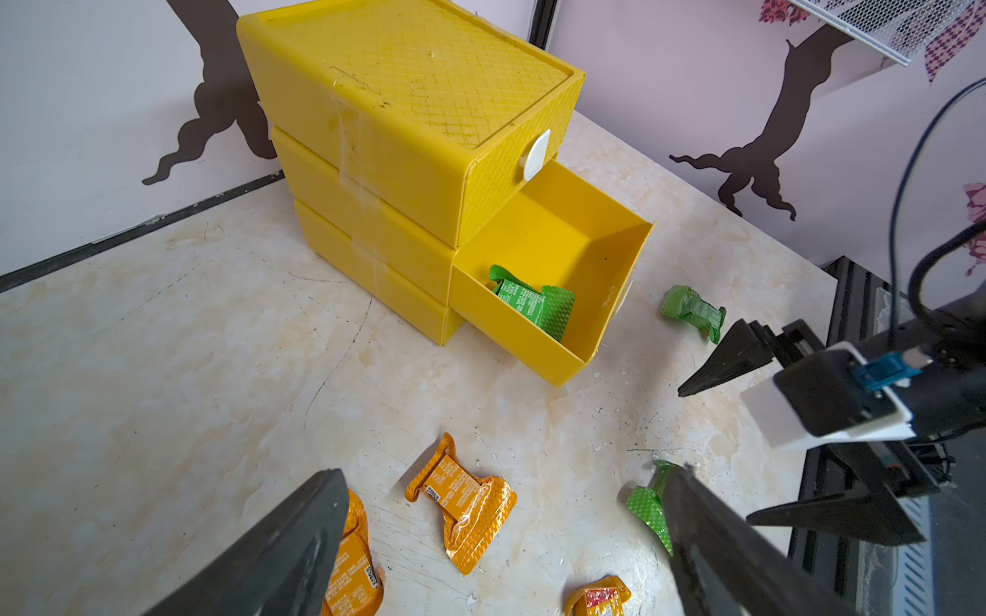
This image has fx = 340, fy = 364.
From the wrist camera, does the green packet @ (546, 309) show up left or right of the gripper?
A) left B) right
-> B) right
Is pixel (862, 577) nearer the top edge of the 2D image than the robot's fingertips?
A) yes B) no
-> B) no
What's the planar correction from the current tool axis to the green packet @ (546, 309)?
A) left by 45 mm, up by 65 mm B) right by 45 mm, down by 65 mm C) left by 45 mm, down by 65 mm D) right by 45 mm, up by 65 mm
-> B) right by 45 mm, down by 65 mm
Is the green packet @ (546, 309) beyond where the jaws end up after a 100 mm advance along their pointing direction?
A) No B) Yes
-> B) Yes
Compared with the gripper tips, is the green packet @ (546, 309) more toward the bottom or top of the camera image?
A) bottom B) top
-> B) top
